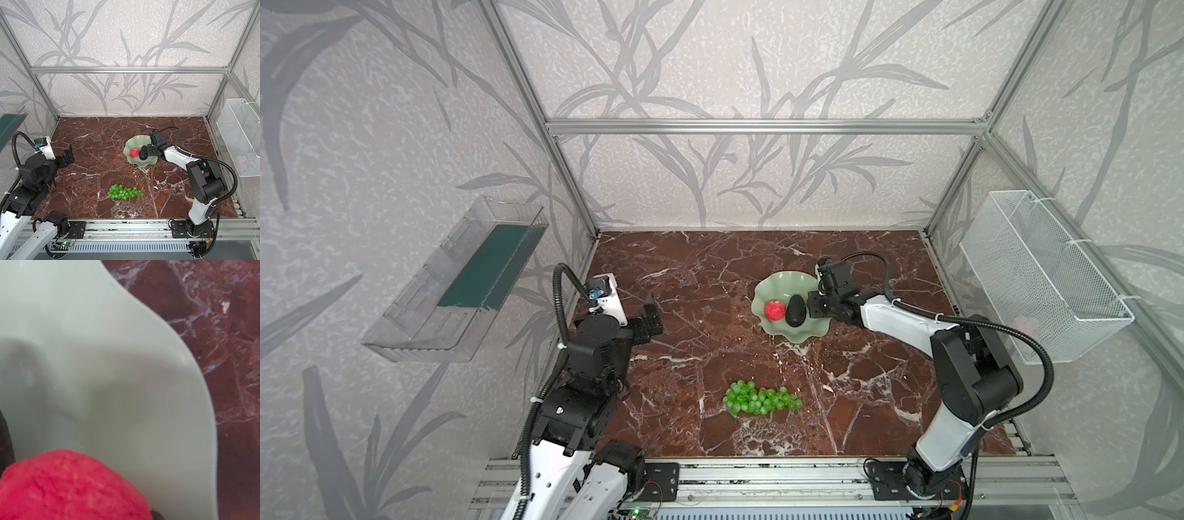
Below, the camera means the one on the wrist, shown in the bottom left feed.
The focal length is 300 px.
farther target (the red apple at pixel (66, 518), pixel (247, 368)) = Pixel (247, 368)
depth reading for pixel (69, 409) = 15.1cm
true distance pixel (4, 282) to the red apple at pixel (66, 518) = 9.4cm
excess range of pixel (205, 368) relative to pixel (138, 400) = 5.3cm
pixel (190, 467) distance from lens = 10.3cm
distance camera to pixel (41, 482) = 7.9cm
